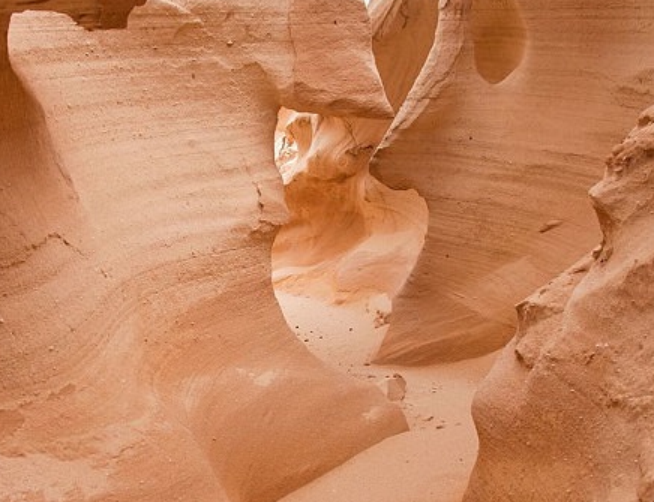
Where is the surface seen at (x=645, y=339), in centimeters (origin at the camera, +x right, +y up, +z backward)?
(72, -20, -198)

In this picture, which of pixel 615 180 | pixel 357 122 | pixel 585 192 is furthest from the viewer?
pixel 357 122

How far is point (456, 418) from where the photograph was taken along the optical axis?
387cm

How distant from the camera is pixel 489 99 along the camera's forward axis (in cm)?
458

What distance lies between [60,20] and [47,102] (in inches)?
13.7

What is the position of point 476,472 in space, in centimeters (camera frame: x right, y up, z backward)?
(46, -68, -263)

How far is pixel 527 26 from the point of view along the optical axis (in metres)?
4.43

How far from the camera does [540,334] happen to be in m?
2.41

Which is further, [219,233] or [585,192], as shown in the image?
[585,192]

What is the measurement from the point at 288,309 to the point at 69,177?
376 cm

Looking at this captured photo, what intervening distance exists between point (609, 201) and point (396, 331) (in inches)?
106

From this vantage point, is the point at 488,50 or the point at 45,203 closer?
the point at 45,203

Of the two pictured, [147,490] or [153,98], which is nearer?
[147,490]

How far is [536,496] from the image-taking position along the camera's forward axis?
7.44ft

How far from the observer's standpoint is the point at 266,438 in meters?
3.15

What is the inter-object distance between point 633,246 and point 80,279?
5.10 ft

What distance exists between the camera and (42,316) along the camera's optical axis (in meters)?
2.35

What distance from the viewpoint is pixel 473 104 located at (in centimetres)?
462

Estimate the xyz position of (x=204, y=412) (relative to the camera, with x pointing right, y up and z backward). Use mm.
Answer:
(-422, -559, -2948)

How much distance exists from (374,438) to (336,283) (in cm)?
314

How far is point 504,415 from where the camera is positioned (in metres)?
2.41

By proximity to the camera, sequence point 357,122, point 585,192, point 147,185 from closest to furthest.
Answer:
1. point 147,185
2. point 585,192
3. point 357,122

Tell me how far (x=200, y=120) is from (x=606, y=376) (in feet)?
6.82
